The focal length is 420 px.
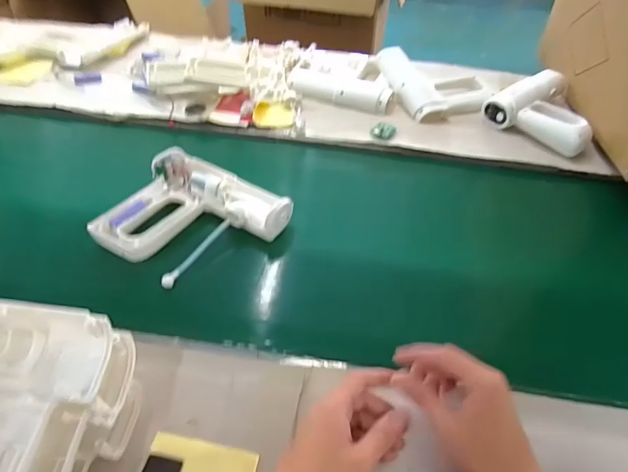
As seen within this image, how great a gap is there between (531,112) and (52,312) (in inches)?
29.84

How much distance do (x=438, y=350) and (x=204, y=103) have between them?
631 mm

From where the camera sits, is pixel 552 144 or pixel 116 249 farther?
pixel 552 144

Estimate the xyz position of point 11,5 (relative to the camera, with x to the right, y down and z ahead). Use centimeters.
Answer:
(-102.6, -78.3, 143.1)

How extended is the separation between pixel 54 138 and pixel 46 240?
0.878ft

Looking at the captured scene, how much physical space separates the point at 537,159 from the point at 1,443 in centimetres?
75.7

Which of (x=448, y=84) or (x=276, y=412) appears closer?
(x=276, y=412)

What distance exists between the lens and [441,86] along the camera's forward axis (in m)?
0.821

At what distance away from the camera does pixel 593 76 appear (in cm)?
72.9

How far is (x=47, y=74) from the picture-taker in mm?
846

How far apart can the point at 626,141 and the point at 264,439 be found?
2.192 ft

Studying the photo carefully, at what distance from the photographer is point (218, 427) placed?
1.347 feet

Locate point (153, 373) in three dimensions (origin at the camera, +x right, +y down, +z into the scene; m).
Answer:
(-0.164, 0.140, 0.442)

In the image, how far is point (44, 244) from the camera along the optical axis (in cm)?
105.6

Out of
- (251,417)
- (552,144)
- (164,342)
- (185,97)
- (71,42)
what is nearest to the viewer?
(251,417)

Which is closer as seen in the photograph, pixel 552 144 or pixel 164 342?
pixel 164 342

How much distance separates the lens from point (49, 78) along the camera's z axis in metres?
0.840

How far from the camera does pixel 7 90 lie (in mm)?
805

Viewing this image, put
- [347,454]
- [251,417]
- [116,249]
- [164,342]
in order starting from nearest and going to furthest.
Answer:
[347,454]
[251,417]
[164,342]
[116,249]

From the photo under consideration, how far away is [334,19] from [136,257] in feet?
3.898

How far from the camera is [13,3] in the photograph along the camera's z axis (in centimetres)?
143.4

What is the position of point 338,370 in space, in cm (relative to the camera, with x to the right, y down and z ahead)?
(2.6, 13.8, 43.9)

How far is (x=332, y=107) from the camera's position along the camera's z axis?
2.590 ft
